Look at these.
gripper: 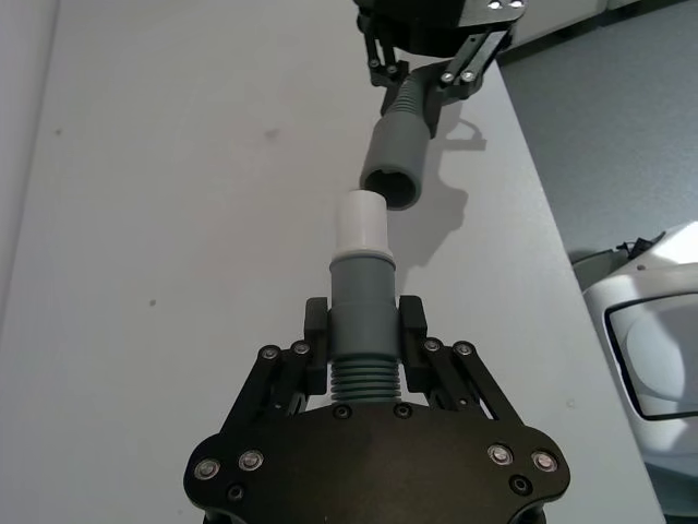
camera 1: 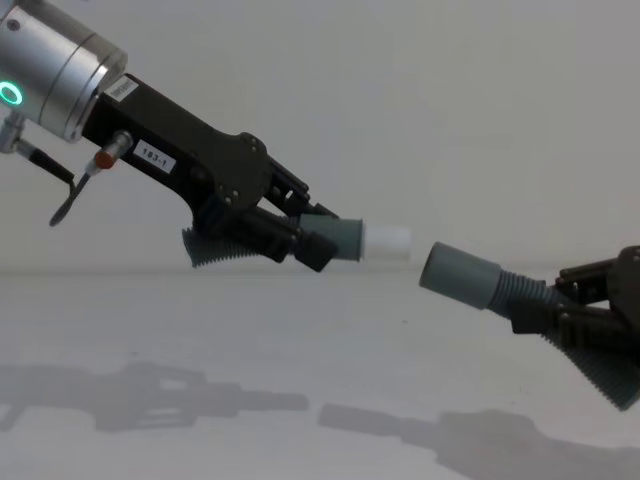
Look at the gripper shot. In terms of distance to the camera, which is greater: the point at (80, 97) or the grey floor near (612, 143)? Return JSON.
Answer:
{"value": "grey floor near (612, 143)"}
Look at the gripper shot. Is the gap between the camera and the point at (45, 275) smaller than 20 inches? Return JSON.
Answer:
{"value": true}
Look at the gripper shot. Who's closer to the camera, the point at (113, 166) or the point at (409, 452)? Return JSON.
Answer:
{"value": "point at (409, 452)"}
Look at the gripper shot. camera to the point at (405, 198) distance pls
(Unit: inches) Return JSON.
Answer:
{"value_in": 7.8}
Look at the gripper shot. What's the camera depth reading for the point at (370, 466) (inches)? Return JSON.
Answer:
{"value_in": 4.0}
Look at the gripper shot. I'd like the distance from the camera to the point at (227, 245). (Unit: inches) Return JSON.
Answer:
{"value_in": 12.9}
